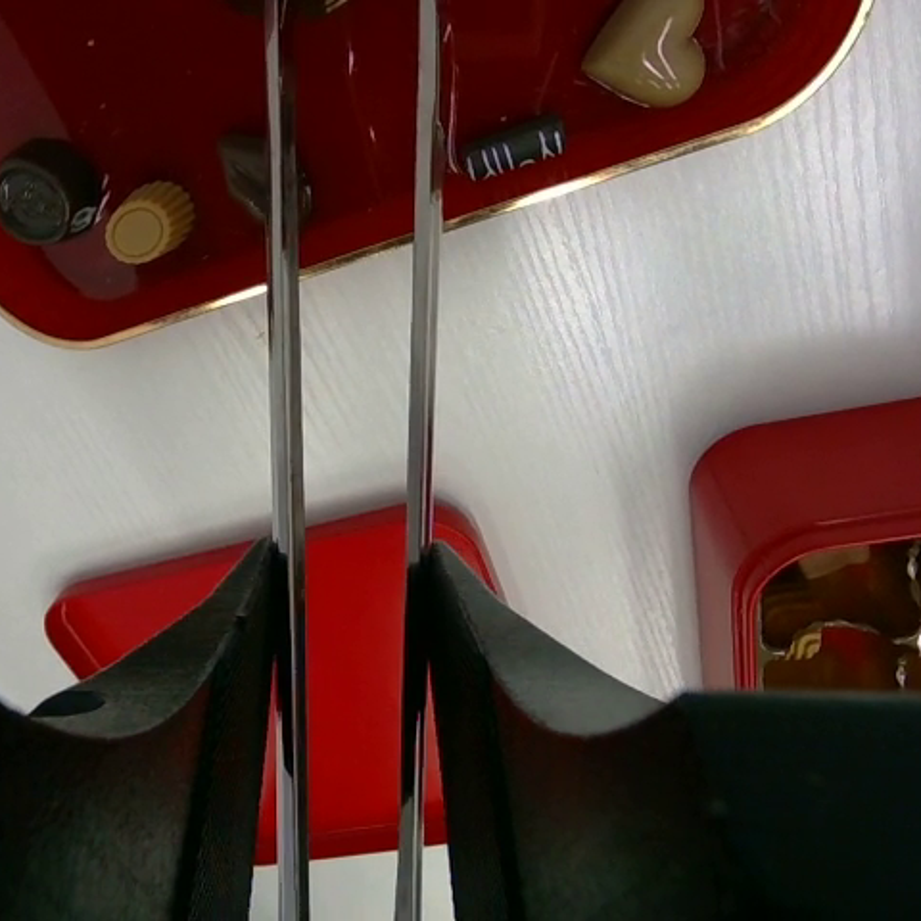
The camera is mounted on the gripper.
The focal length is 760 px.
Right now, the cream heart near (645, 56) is 14 centimeters from the gripper tips.
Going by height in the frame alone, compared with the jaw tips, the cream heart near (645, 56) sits higher.
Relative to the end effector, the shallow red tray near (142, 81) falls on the left.
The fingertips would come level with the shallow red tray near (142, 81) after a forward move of 13 centimeters.
